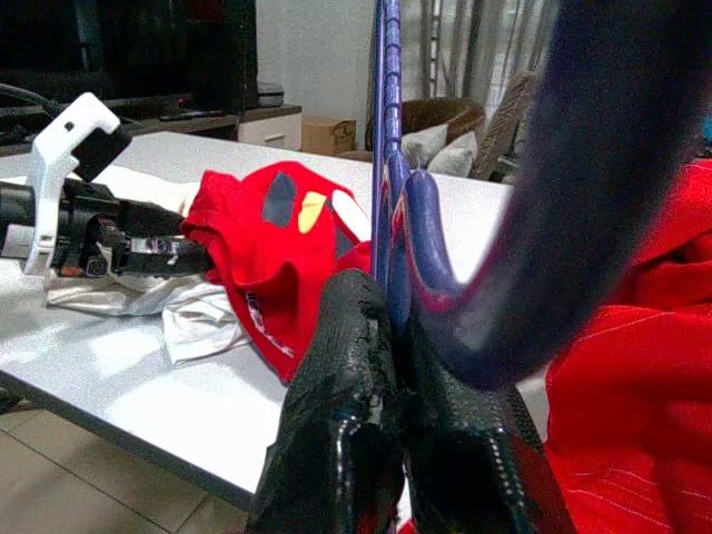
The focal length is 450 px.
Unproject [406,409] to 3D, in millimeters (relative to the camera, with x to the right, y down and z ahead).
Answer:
(7, 21, 65)

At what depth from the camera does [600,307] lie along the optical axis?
0.223ft

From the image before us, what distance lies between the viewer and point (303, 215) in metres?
0.38

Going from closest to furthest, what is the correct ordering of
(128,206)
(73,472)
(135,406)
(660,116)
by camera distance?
(660,116), (135,406), (128,206), (73,472)

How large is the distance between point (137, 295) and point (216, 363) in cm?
10.0

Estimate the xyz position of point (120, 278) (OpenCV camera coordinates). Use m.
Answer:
(-0.190, 0.011, 0.363)

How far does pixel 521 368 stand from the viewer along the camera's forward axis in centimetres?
6.7

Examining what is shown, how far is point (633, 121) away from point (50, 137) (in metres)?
0.34

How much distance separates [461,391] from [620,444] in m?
0.15

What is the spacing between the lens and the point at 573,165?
6.2 centimetres

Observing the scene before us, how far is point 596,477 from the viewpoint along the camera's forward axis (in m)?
0.18

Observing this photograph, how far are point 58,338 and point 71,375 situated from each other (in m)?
0.05

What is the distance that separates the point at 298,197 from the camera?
40.1 cm

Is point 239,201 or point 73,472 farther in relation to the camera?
point 73,472

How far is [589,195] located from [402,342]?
3.6cm

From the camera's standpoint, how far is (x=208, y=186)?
39.5 cm

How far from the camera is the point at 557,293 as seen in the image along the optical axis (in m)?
0.07

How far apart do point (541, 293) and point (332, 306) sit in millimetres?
34

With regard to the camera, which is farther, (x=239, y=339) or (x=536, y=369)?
(x=239, y=339)

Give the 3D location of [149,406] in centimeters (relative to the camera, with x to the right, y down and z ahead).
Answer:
(-12.9, 8.8, 28.0)

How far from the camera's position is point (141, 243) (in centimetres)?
32.7

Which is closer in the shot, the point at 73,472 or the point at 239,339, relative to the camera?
the point at 239,339

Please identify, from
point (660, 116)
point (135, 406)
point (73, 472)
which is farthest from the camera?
point (73, 472)
